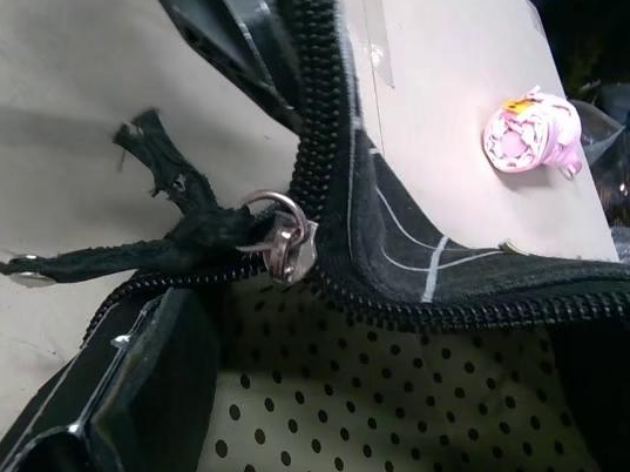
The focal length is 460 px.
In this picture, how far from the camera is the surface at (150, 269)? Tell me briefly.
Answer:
Looks like 7.1 cm.
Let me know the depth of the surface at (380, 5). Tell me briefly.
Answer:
Depth: 33.2 cm.
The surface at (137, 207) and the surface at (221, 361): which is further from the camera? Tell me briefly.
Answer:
Probably the surface at (137, 207).
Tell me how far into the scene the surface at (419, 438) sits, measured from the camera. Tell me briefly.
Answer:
It's about 8.9 cm away.
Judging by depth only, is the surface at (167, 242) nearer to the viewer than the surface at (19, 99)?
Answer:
yes
